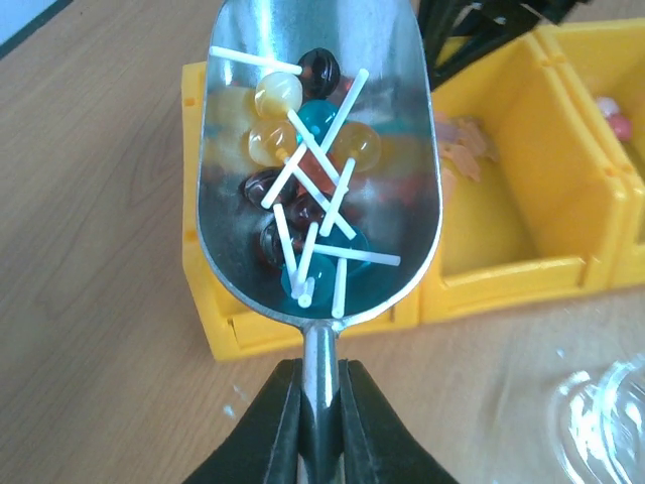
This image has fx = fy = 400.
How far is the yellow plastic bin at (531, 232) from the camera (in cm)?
26.7
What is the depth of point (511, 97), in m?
0.29
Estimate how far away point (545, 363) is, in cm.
25.3
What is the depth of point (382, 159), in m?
0.15
